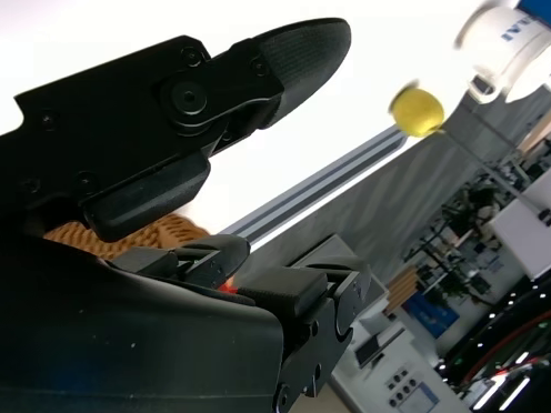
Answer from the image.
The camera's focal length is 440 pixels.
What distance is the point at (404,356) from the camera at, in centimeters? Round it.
~322 centimeters
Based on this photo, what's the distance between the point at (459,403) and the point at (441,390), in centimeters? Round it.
~15 centimeters
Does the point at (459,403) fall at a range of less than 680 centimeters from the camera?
Yes
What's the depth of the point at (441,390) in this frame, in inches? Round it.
~123 inches
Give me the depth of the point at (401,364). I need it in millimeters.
~3187 millimeters
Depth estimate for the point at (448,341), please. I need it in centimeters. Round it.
~448 centimeters
